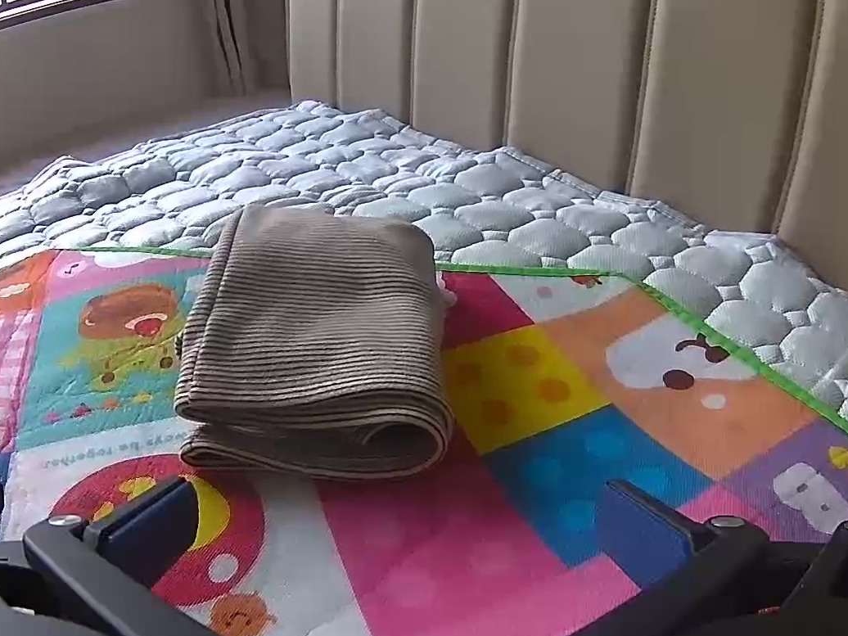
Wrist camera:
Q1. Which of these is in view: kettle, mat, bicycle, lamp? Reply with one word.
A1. Mat

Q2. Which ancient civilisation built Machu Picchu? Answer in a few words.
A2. The Inca

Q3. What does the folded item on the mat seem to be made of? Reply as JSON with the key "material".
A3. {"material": "fabric"}

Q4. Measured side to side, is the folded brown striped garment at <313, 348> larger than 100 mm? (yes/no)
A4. yes

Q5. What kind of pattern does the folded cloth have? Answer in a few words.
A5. Thin, narrow stripes

